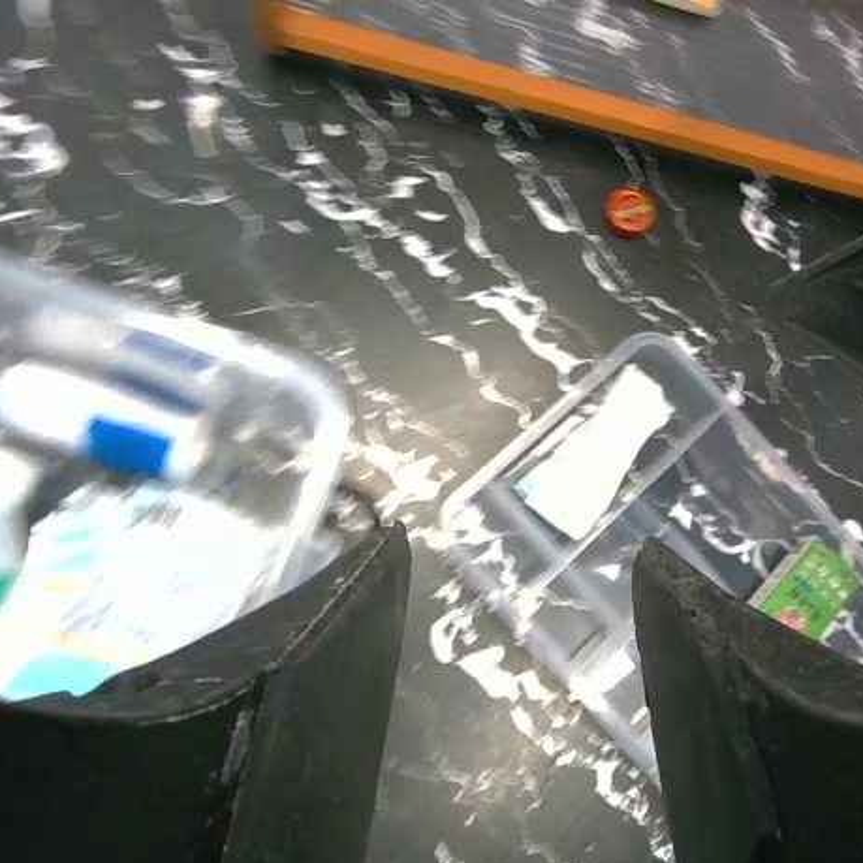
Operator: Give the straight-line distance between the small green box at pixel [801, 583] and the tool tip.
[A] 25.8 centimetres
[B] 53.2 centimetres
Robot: [A] 25.8 centimetres
